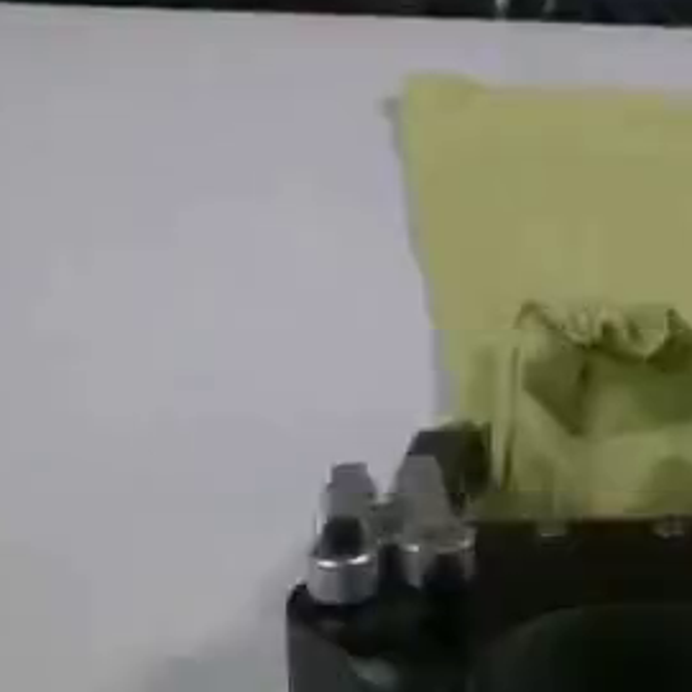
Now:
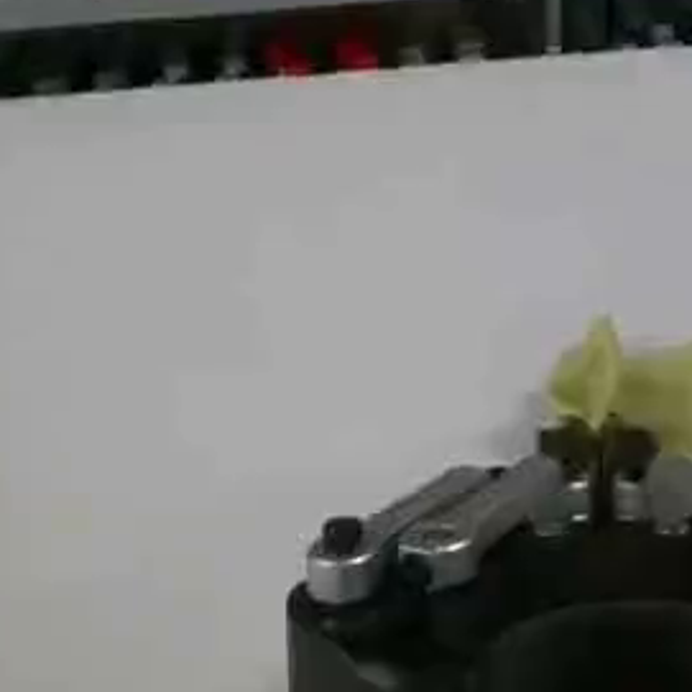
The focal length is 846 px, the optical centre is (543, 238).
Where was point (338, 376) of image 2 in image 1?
[290, 191]
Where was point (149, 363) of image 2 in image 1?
[154, 173]
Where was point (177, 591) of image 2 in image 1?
[175, 282]
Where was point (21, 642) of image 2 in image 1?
[74, 296]
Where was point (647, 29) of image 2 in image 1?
hidden
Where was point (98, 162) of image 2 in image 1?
[110, 55]
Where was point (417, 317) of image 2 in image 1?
[351, 166]
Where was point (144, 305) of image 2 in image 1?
[150, 142]
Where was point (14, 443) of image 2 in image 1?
[59, 205]
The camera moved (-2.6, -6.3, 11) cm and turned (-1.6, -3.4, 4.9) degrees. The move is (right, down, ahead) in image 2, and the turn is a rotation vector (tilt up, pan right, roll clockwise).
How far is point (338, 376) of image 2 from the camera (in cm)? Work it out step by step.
In image 1: (290, 191)
Lens distortion: small
Corrected for the turn = (290, 191) rotated by (1.6, 3.4, -4.9) degrees = (339, 188)
Disparity in y = 188 − 376 = -188 px
Pixels from centre = 188 − 238 = -50 px
Depth = (focal length × move down − pixels from centre × move ahead) / disparity = (846 × (-6.3) − (-50) × 11) / (-188) = (-5329.8 − (-550)) / (-188) = -4779.8 / (-188) = 25.4 cm
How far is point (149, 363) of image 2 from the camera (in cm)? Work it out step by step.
In image 1: (154, 173)
Lens distortion: small
Corrected for the turn = (154, 173) rotated by (1.6, 3.4, -4.9) degrees = (208, 182)
Disparity in y = 182 − 363 = -181 px
Pixels from centre = 182 − 238 = -56 px
Depth = (focal length × move down − pixels from centre × move ahead) / disparity = (846 × (-6.3) − (-56) × 11) / (-181) = (-5329.8 − (-616)) / (-181) = -4713.8 / (-181) = 26.0 cm
